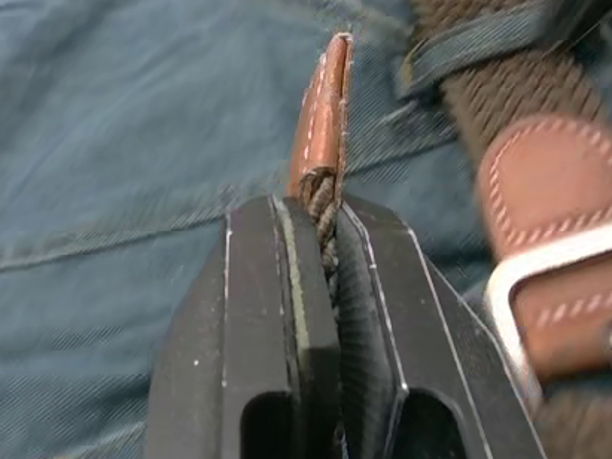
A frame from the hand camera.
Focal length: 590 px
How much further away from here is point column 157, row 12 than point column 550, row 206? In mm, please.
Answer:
about 122 millimetres
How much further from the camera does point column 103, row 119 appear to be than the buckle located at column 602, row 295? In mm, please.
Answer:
about 108 millimetres
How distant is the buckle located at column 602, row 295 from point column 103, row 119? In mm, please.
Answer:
about 184 millimetres
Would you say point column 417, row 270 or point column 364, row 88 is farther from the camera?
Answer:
point column 364, row 88
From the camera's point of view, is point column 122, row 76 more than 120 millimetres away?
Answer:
yep
